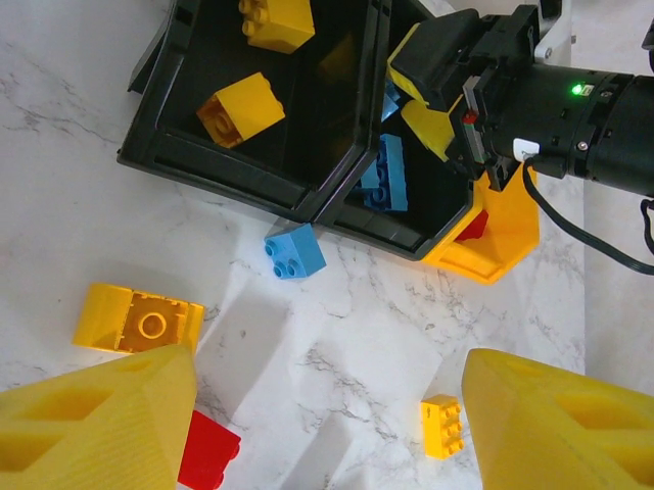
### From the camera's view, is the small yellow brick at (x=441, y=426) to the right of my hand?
Yes

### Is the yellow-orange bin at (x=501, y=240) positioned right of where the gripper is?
Yes

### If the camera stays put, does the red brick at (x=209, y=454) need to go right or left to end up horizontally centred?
Right

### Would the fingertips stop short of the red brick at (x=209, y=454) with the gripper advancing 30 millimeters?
Yes

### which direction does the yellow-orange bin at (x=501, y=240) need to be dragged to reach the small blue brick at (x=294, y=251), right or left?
Left

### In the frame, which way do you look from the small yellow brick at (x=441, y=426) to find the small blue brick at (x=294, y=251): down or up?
Up

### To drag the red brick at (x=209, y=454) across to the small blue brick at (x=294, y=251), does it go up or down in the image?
Up

